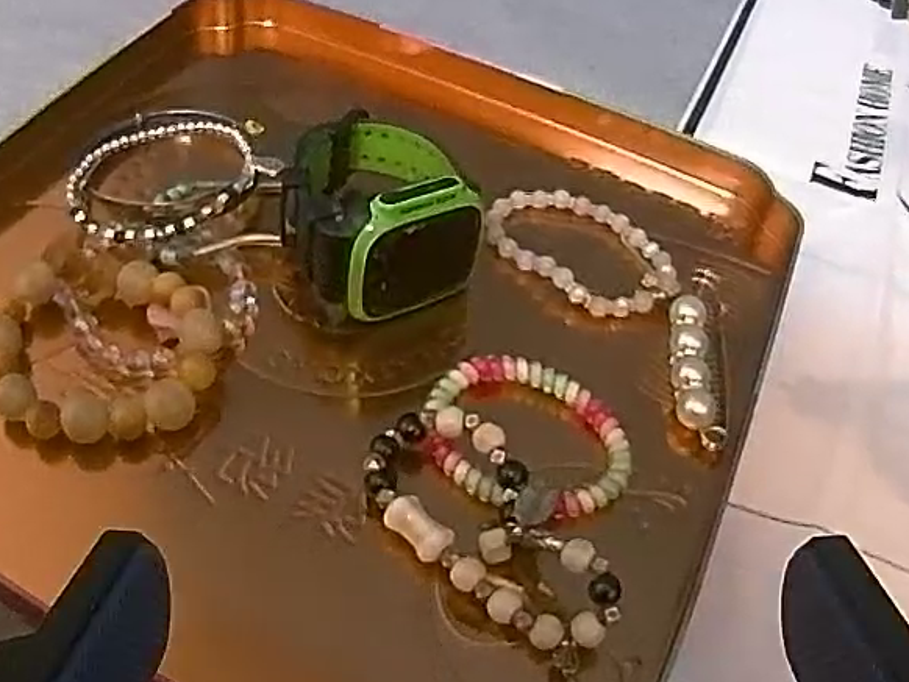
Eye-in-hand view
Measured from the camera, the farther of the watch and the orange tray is the watch.
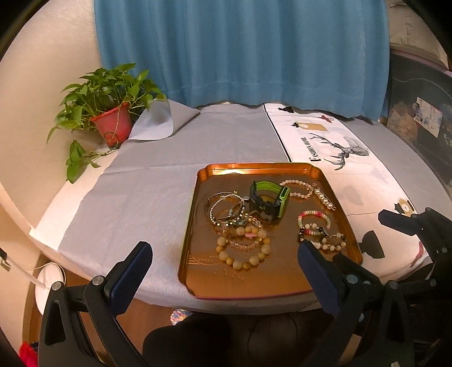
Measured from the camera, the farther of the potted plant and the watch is the potted plant.
